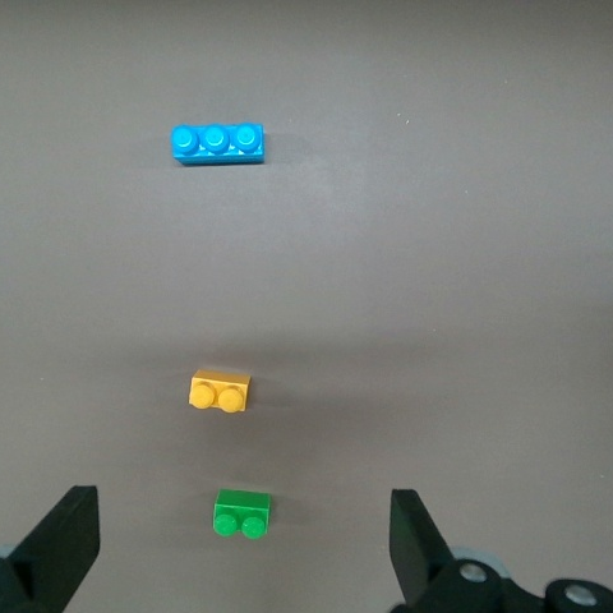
If you read the image row by row starting at the bottom edge, which of the yellow block seen at (213, 390) or the blue three-stud brick seen at (219, 143) comes up first?
the yellow block
The yellow block seen at (213, 390) should sit in the middle of the final image. Adding canvas is not allowed, only trimming: which side, right or left?
right
If a tool sits on the right side of the yellow block seen at (213, 390) in the camera's view and pushes it sideways, will the yellow block seen at (213, 390) move away from the gripper?
yes
If this photo were turned upside down, which would then appear higher in it: the green brick seen at (242, 511) or the yellow block seen at (213, 390)?
the green brick
